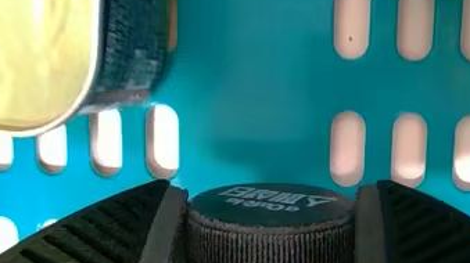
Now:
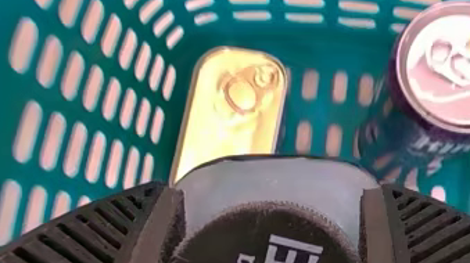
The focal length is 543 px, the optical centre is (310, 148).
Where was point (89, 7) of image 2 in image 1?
out of view
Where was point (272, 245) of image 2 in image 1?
moved
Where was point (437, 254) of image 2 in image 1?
on the gripper
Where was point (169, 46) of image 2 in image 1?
out of view
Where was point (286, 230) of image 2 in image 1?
moved
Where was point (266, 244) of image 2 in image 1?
moved
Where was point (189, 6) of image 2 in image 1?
out of view
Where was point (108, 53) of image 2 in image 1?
out of view
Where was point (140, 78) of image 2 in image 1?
out of view
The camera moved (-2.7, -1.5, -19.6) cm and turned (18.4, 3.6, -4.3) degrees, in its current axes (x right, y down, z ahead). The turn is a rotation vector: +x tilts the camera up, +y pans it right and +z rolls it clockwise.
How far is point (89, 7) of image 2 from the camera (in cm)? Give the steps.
In image 1: out of view, so can't triangulate
Depth ≈ 25.5 cm
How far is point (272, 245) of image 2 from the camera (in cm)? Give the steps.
In image 1: it moved, so can't triangulate
Depth ≈ 10.3 cm
